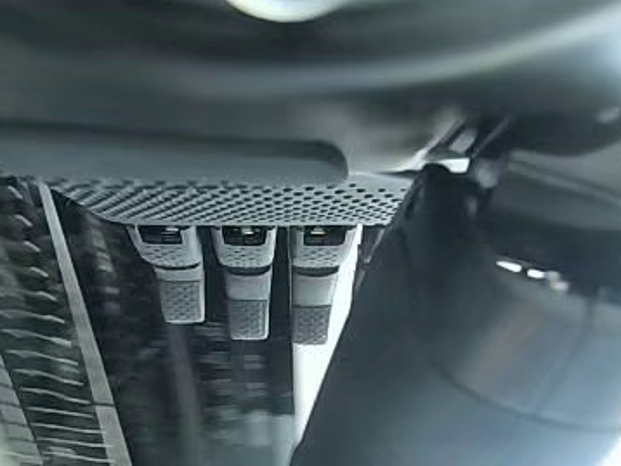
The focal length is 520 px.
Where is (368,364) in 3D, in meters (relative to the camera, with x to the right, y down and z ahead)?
(0.007, 0.017, 0.065)

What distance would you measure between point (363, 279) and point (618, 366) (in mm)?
32

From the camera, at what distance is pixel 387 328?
64 millimetres

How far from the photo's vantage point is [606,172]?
0.174ft

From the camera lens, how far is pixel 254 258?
0.518 ft

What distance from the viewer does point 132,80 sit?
0.175ft

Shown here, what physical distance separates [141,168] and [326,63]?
26 mm

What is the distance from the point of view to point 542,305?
5.2 centimetres

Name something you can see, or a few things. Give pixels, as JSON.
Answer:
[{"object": "wire rack", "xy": [63, 418]}]

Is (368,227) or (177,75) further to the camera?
(368,227)

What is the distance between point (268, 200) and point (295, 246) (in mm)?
63

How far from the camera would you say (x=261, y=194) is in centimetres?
9.6

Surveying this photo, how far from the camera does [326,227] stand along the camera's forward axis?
145 mm

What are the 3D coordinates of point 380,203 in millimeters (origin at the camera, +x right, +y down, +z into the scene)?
(13, -5, 100)

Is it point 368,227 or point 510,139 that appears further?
point 368,227

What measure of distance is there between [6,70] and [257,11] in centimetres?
2.5

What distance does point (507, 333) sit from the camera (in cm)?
5.3

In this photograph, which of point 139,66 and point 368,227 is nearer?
point 139,66
